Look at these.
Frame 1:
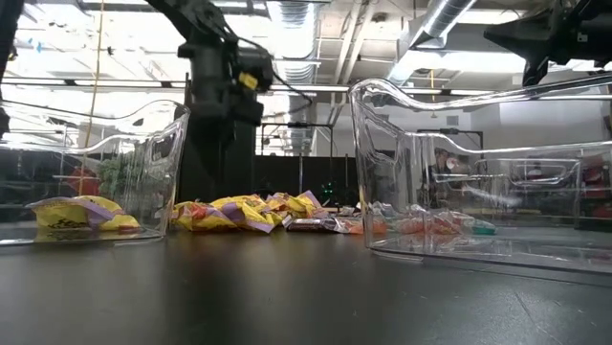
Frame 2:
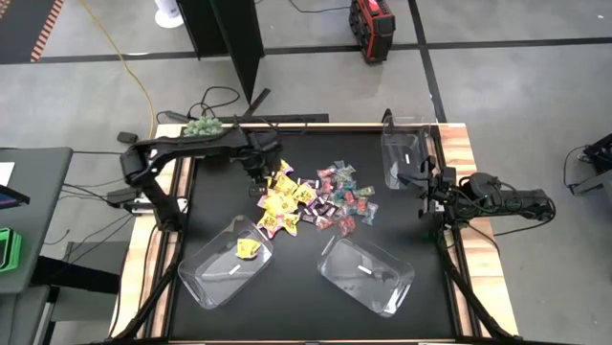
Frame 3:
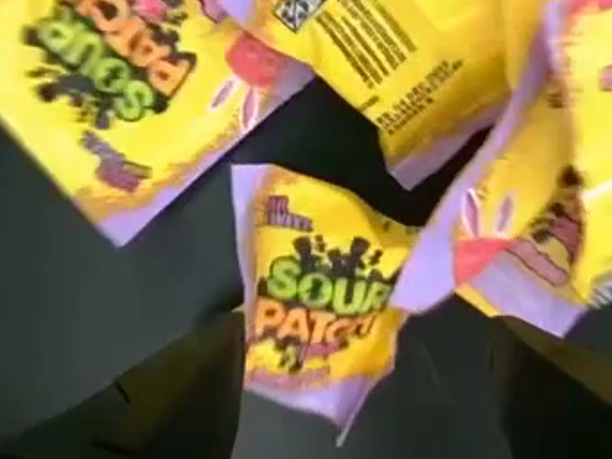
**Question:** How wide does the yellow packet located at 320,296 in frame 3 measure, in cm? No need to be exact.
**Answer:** Close to 4 cm.

